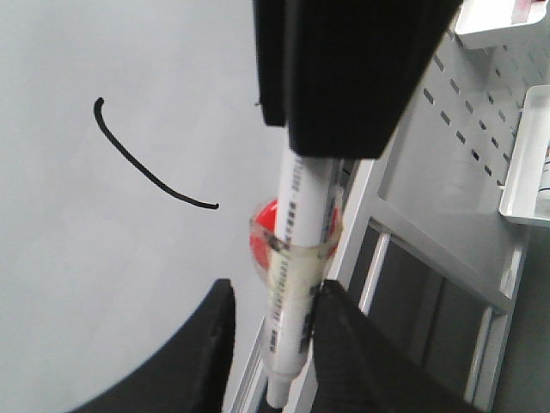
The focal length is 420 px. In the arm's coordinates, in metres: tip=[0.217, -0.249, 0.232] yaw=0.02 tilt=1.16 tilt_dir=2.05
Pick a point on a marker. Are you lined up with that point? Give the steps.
Marker: pixel (296, 224)
Going straight down, the gripper lands at: (276, 310)
Error right in the picture ≈ 0.020 m
Error up in the picture ≈ 0.013 m
Picture right, in the arm's axes = (cos(yaw), sin(yaw)) = (cos(0.02), sin(0.02)) = (1.000, 0.020)
Picture up, in the arm's axes = (-sin(yaw), cos(yaw)) = (-0.020, 1.000)
Move = error right * picture right + error up * picture up = 0.020 * (1.000, 0.020) + 0.013 * (-0.020, 1.000) = (0.020, 0.013) m
Target = tip + move = (0.217, -0.249) + (0.020, 0.013) = (0.237, -0.236) m
Length of the move = sqrt(0.020^2 + 0.013^2) = 0.024 m
Lined up (within 0.02 m)? 0.024 >= 0.02, so no
